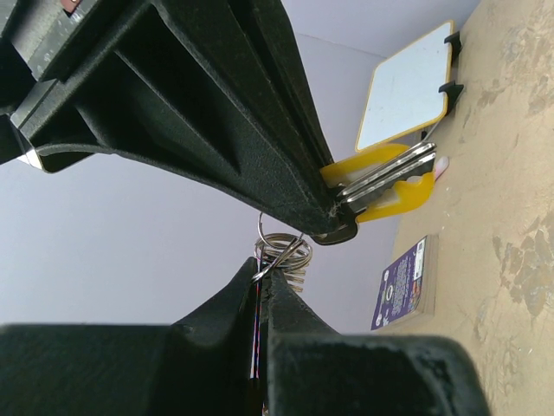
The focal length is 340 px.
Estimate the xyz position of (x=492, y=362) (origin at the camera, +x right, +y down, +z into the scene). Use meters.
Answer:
(0.214, 0.154, 0.337)

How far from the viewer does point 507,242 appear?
1.204 feet

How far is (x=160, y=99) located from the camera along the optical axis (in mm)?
103

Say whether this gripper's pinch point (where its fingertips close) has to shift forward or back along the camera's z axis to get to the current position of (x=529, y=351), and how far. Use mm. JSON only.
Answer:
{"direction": "forward", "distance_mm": 148}

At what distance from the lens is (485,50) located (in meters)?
0.570

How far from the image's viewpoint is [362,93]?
0.891 meters

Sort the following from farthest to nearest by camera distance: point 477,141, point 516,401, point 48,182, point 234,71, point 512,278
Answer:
point 48,182 → point 477,141 → point 512,278 → point 516,401 → point 234,71

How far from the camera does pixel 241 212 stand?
769 millimetres

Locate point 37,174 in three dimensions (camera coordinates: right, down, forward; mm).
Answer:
(-549, -82, 749)

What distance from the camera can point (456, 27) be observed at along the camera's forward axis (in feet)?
2.539

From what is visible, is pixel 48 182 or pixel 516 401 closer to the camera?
pixel 516 401

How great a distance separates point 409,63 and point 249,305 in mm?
820

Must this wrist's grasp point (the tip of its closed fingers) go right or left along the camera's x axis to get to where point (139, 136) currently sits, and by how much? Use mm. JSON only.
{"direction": "left", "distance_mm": 41}

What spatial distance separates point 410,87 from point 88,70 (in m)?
0.742

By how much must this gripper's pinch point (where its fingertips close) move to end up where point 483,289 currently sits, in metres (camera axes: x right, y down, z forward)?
(0.242, 0.066, 0.238)

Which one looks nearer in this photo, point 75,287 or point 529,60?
point 529,60

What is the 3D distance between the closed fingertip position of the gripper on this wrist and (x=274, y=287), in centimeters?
3.7

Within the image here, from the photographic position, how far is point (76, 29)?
78 mm

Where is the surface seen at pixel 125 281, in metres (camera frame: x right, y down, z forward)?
(-0.327, 0.148, 0.705)

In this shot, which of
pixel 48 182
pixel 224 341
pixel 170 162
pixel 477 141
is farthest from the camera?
pixel 48 182

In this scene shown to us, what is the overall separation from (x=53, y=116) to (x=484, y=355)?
419mm

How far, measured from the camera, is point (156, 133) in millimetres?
114

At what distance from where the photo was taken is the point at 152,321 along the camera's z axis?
69.0cm

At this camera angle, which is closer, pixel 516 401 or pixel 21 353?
pixel 21 353

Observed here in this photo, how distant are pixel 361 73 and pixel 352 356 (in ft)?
3.212

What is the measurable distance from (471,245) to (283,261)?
1.280 feet

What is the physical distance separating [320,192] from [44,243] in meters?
0.797
